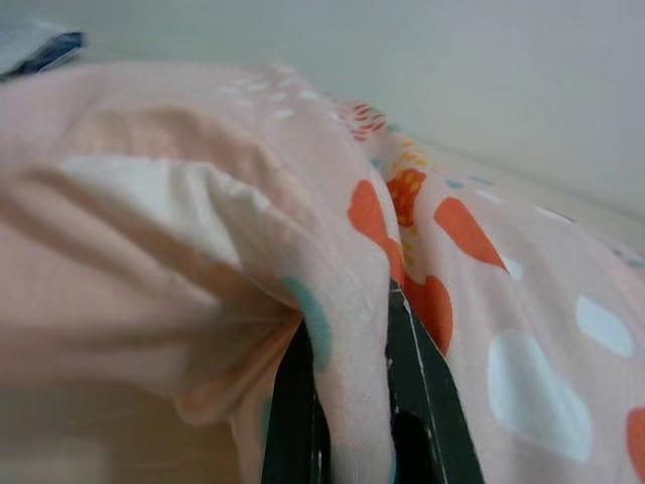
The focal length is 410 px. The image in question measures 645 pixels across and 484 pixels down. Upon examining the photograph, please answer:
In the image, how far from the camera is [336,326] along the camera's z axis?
6.4 cm

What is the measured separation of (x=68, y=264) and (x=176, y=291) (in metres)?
0.03

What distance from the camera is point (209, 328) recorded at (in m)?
0.10

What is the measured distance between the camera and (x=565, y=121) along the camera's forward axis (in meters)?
0.84

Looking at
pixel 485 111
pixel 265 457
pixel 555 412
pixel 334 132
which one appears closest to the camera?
pixel 265 457

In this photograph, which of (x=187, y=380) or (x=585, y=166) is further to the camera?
(x=585, y=166)

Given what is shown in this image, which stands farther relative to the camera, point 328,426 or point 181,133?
point 181,133

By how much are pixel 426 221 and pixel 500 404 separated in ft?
0.17

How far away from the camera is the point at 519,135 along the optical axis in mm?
856

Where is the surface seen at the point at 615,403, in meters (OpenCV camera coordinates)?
(0.073, 0.041, 0.105)

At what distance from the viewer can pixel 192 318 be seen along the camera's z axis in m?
0.10

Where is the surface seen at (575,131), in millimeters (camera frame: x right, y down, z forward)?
(516, -228, 855)

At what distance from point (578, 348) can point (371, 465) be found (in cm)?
8.1

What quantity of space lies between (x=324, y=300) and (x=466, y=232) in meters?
0.07

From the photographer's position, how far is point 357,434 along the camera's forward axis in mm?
62

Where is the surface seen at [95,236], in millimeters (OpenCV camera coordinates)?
(-54, -1, 96)

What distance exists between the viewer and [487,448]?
0.09m

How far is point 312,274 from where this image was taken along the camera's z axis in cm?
6.4

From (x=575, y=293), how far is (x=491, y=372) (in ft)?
0.17

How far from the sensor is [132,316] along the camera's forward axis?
9.7 cm

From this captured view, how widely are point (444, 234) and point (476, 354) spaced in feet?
0.11

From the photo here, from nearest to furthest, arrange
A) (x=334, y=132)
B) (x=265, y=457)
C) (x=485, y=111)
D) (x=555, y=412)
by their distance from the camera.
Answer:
1. (x=265, y=457)
2. (x=555, y=412)
3. (x=334, y=132)
4. (x=485, y=111)

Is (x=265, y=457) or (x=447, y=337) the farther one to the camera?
(x=447, y=337)
